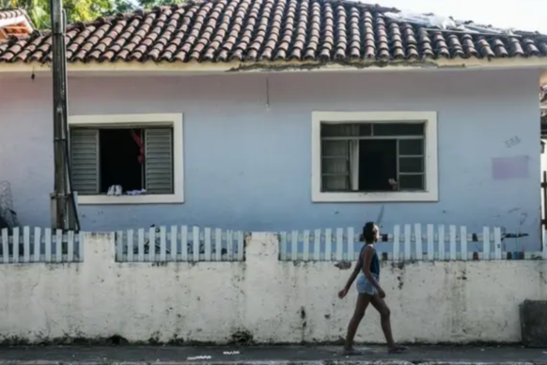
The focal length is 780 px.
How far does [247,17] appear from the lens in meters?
12.8

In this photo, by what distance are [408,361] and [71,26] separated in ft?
25.1

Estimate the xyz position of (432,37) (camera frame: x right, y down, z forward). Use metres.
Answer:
(2.31, -2.11, 11.31)

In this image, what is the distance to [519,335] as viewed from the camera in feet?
30.9

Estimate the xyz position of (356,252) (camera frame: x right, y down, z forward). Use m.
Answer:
(1.04, 0.87, 9.73)

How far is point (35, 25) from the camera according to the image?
2089 centimetres

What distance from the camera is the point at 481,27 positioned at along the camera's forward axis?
1181cm

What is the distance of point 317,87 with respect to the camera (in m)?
11.2

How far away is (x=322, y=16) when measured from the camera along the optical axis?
12.9 meters

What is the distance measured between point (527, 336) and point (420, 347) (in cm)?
128

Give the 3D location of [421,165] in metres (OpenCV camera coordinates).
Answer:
(2.14, -0.25, 11.30)

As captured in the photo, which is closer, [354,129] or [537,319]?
[537,319]

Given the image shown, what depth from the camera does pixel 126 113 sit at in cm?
1139

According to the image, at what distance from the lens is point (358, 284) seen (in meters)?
8.81

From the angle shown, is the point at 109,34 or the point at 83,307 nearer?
the point at 83,307

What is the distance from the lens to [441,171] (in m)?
11.1

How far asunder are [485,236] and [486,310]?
2.94 ft

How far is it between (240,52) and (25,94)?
11.1ft

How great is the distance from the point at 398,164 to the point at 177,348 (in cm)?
421

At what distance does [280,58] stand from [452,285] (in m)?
3.71
